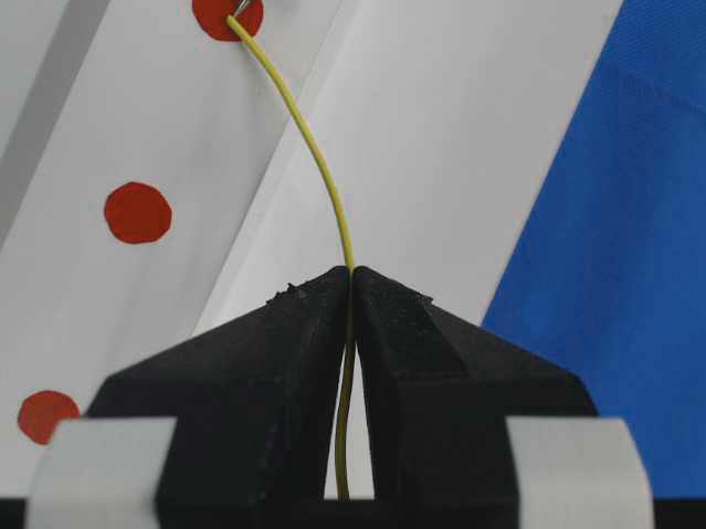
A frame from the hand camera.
the depth at the spot at (210,266)?
0.194 m
Quick one: depth of the spot at (323,235)?
0.216 m
I need to know which of the spot at (231,490) and the spot at (699,419) is farther from the camera.
The spot at (699,419)
The spot at (134,284) is how far from the spot at (699,419)?
0.209 m
Of the spot at (567,474) and the spot at (446,197), is the latter farther from the camera? Write 1 for yes and 0 for no.
1
Estimate depth: the spot at (134,284).
0.191 m
Between the spot at (323,235) and the spot at (231,490), how far is it?
0.156 m
